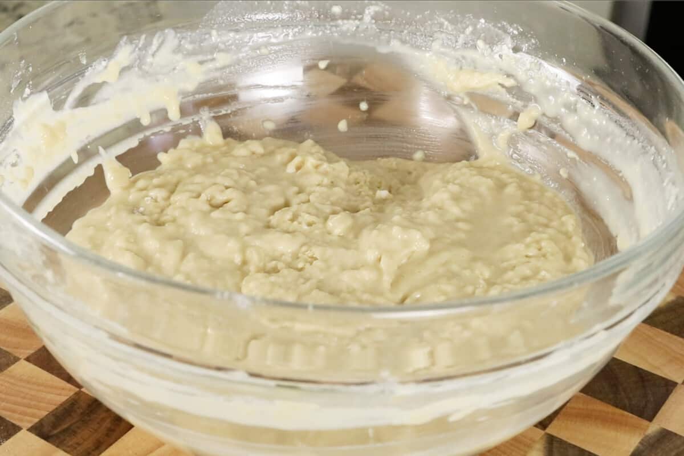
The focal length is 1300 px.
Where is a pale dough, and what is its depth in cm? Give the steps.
Location: (334, 225)
Edge pixels: (83, 216), (580, 237)
Apparent span = √((580 - 83)² + (237 - 216)²) = 497 px
True span ≈ 18.5 cm
Distance from the camera = focal length · true span / apparent span = 1300 · 18.5 / 497 = 48.4 cm
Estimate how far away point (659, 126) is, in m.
0.490
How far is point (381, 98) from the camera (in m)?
0.581
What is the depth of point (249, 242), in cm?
47.1
